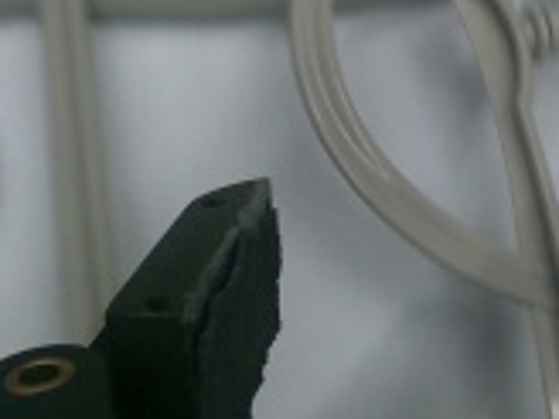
> Tell me if the spot at (437,233) is nearer to the camera than 200 mm. (yes/no)
Yes.
> Given the spot at (407,338) and the spot at (161,407), return the one farther from the camera.
The spot at (407,338), by depth.
> please estimate depth for the spot at (465,216)
In mm, please.
Roughly 169 mm from the viewpoint.
> The spot at (73,366) and the spot at (110,277): which one is nearer to the camera?
the spot at (73,366)
